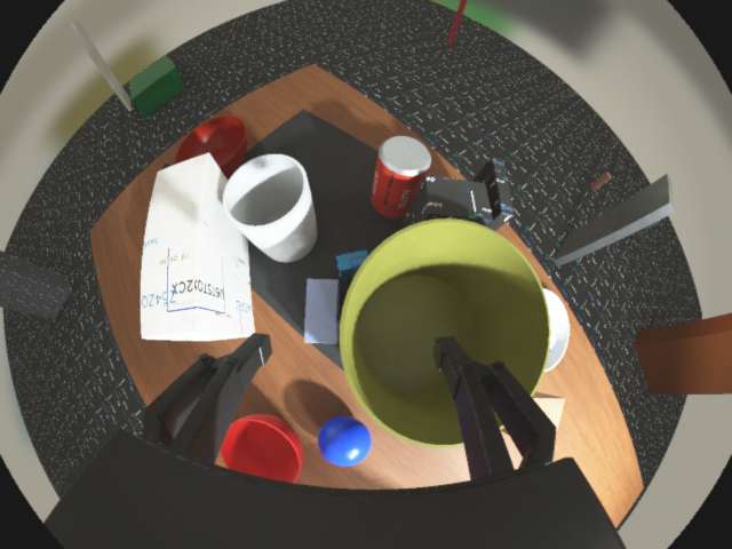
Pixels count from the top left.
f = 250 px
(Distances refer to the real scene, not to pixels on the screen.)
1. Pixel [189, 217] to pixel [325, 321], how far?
approximately 7.6 inches
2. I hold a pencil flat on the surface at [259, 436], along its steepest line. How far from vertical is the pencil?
approximately 90°
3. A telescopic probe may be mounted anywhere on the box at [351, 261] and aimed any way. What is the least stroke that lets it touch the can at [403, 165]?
approximately 3.3 inches
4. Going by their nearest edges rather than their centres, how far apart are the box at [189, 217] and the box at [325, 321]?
approximately 3.3 inches
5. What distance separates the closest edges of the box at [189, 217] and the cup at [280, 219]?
approximately 0.7 inches
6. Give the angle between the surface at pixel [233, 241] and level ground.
approximately 90°
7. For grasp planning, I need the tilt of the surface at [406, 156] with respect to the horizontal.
approximately 0°
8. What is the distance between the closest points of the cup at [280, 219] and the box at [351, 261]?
approximately 1.9 inches
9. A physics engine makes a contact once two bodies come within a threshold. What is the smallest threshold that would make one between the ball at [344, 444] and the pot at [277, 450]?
approximately 0.9 inches
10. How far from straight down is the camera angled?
approximately 14°
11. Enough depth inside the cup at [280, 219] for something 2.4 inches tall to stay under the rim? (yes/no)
yes
